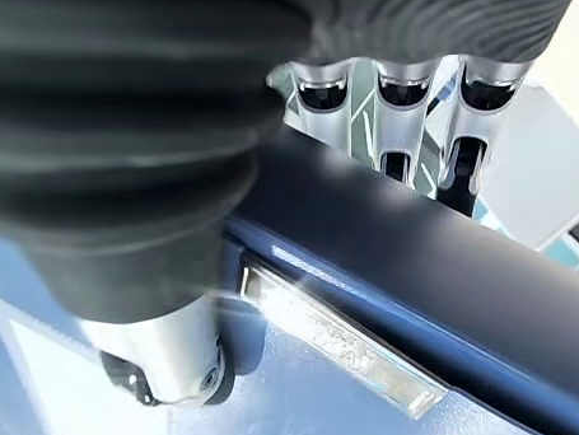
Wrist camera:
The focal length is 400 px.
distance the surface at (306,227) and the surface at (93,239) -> 0.047 metres
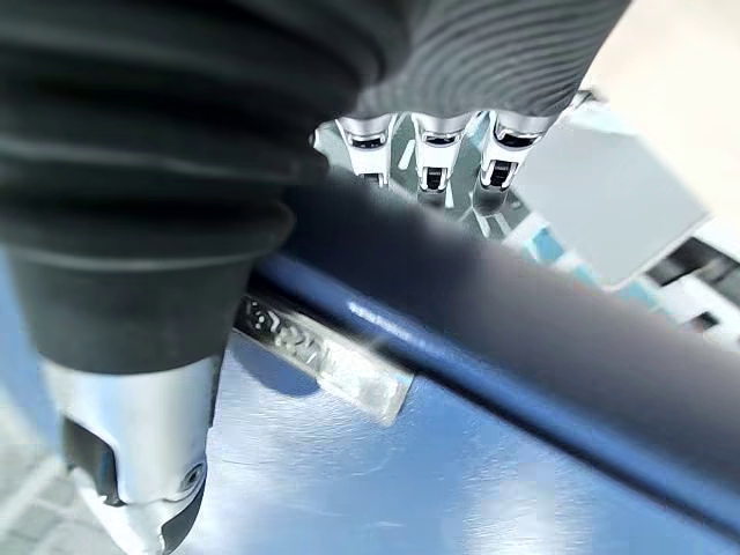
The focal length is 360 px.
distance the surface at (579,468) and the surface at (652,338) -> 0.045 metres
